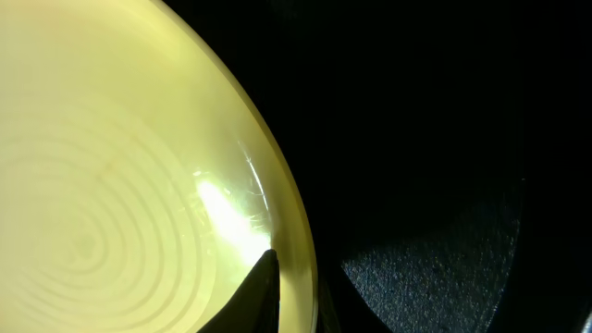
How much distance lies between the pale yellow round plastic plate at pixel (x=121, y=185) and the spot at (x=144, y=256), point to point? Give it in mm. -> 28 millimetres
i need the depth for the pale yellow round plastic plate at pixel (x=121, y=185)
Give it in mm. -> 105 millimetres
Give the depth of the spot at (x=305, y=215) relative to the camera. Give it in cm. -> 9.6 centimetres
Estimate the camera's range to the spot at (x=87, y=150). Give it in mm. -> 103 millimetres
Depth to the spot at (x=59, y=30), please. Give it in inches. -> 3.6 inches
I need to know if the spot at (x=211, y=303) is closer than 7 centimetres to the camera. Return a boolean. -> false
